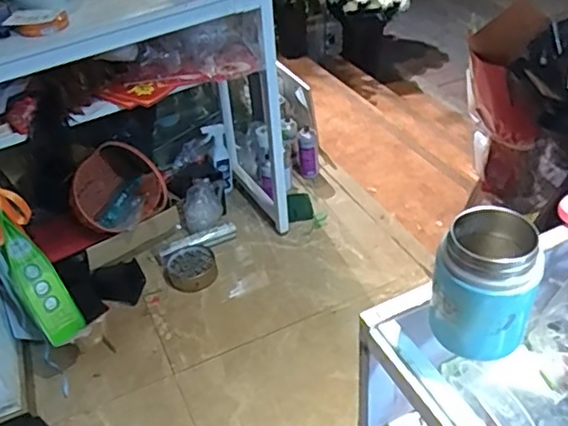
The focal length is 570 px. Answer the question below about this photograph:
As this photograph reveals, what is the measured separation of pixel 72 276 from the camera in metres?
1.428

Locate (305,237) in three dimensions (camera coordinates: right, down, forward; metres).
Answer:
(0.059, 0.072, 1.678)

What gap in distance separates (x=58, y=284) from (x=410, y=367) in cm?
101.1

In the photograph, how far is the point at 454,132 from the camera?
9.268 feet

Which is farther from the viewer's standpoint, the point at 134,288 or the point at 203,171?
the point at 203,171

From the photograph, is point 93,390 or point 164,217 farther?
point 164,217

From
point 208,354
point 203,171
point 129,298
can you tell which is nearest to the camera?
point 208,354

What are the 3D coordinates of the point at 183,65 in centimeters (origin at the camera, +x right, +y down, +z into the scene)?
(-24.5, -35.7, 137.9)

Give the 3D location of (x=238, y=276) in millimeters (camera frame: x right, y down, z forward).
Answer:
(-128, 179, 1589)

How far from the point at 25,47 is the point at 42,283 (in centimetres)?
49.3

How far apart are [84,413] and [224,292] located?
0.466 meters

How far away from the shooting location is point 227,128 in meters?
1.741

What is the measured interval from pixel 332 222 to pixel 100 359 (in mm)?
773

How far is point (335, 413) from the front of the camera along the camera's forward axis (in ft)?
4.151

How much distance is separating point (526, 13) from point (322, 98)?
1355 mm

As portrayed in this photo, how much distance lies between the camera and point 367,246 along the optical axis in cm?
164.9

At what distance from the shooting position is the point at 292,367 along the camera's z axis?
1.360m

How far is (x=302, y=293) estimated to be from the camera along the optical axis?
5.072 feet

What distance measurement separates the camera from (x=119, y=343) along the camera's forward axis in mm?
1415

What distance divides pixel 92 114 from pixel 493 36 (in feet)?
3.057

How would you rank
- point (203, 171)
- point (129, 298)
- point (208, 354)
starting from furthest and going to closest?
point (203, 171), point (129, 298), point (208, 354)

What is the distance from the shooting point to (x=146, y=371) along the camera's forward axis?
136.1 centimetres
